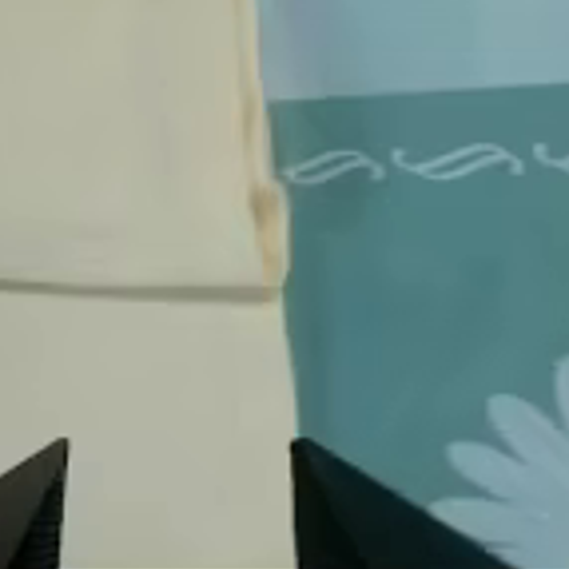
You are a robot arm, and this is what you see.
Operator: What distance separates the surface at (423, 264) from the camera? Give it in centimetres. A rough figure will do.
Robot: approximately 27 centimetres
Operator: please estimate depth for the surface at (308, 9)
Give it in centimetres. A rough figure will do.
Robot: approximately 24 centimetres
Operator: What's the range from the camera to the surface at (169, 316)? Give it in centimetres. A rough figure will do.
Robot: approximately 29 centimetres
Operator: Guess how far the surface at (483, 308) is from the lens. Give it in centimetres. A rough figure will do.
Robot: approximately 27 centimetres
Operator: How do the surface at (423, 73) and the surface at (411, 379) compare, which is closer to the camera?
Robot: the surface at (423, 73)
